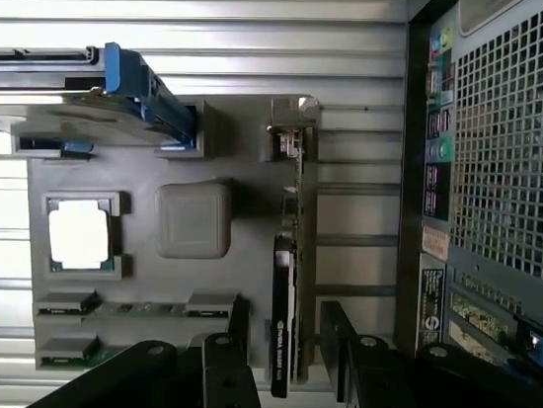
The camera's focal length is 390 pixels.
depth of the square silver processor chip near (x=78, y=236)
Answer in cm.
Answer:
27.0 cm.
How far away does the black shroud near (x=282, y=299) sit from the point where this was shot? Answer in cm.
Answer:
21.8 cm.
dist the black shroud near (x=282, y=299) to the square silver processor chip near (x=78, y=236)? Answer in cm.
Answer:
15.6 cm.
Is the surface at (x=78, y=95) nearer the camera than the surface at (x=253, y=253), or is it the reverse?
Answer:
The surface at (x=78, y=95).
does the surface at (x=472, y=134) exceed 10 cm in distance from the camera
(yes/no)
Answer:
Yes.
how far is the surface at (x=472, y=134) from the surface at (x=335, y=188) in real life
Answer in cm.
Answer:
10.5 cm.
